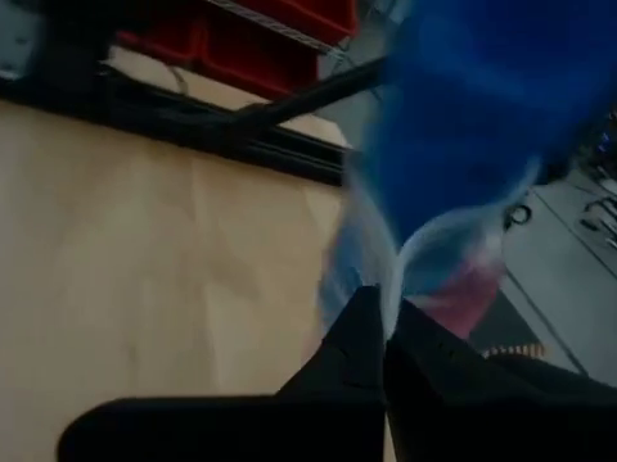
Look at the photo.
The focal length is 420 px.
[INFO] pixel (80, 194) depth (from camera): 33.0 centimeters
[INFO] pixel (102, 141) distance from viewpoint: 38.3 centimeters
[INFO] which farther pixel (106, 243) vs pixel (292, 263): pixel (292, 263)
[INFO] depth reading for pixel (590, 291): 292.1 centimeters
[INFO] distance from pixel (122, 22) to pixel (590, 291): 348.2 centimeters
